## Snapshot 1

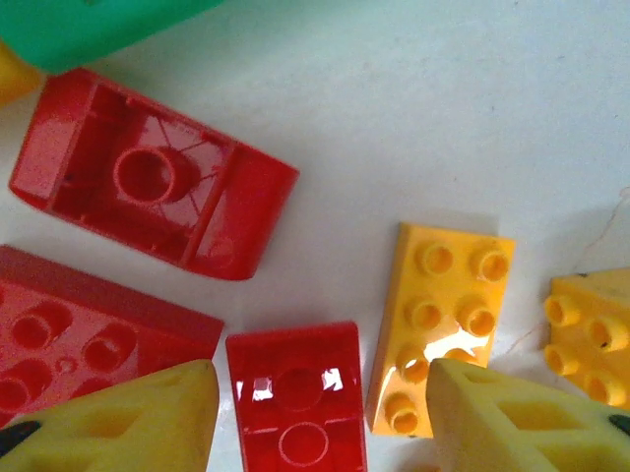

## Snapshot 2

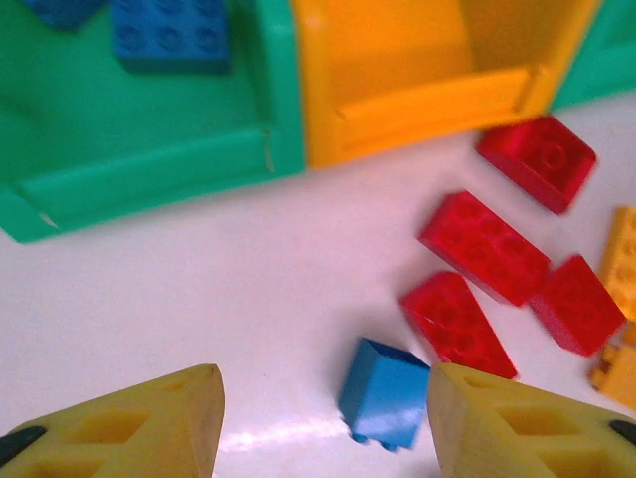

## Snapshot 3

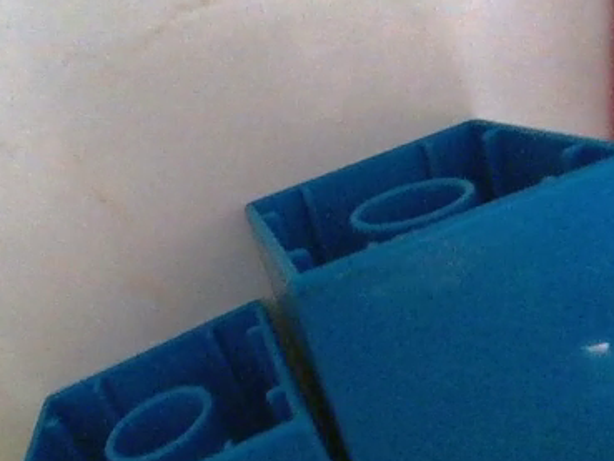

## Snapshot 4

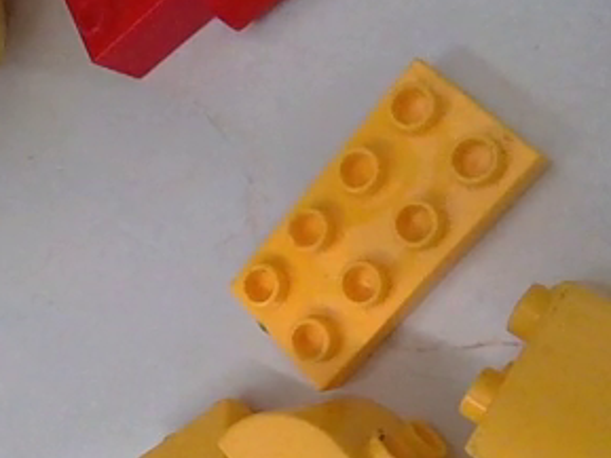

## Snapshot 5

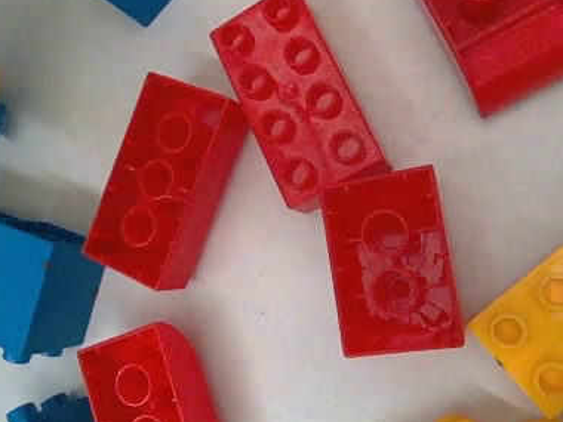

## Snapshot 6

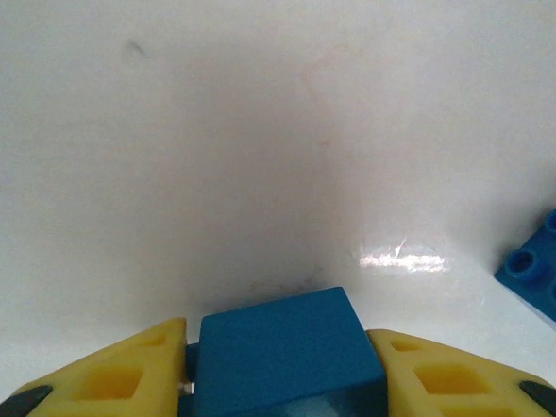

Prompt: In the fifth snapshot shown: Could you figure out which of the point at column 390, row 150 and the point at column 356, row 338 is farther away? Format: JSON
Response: {"result": "point at column 390, row 150"}

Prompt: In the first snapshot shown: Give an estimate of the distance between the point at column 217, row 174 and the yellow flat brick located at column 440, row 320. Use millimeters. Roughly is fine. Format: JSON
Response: {"result_mm": 72}

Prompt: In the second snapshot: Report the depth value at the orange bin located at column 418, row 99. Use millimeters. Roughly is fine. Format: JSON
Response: {"result_mm": 165}

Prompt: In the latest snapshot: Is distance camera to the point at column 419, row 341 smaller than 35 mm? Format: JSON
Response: {"result": false}

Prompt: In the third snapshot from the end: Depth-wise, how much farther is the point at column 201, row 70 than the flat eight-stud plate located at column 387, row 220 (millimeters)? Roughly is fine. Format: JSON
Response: {"result_mm": 35}

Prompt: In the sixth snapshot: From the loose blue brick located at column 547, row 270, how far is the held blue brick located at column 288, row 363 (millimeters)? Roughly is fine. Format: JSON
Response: {"result_mm": 77}

